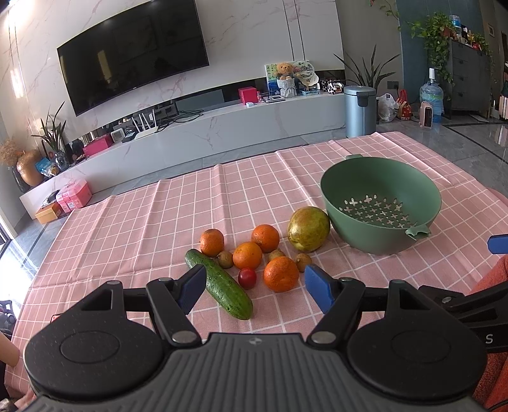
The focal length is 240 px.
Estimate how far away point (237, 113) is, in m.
1.630
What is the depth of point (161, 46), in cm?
134.3
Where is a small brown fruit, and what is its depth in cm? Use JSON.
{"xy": [300, 258], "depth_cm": 31.6}
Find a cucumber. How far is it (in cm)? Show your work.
Location: (223, 288)
Edges: (209, 293), (229, 274)
Size in the image = sqrt((229 - 209)^2 + (293 - 274)^2) = 28 px
True size: about 3.6 cm
Depth = focal length * true size / size in the image = 240 * 3.6 / 28 = 30.9 cm
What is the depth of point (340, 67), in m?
1.742
